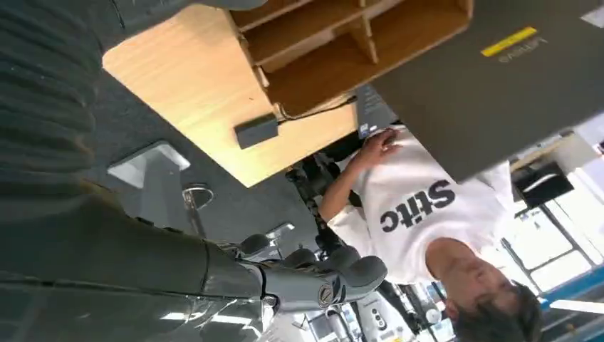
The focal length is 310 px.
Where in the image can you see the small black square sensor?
(255, 130)

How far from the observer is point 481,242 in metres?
0.670

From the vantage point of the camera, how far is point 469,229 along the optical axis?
68.1 centimetres

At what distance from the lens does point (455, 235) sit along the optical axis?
2.251 ft

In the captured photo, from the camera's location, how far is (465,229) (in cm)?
68.3

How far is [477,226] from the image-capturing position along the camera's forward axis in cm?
67.8

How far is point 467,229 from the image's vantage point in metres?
0.682
